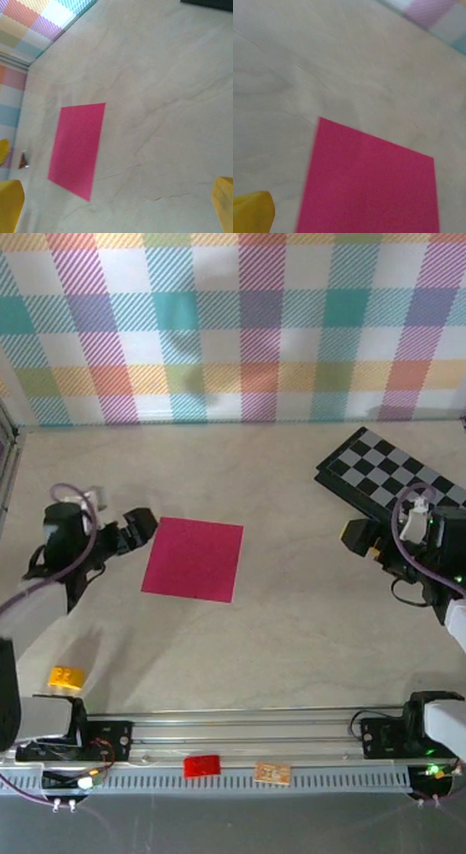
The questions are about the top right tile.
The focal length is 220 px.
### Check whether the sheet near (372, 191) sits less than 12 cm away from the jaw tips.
No

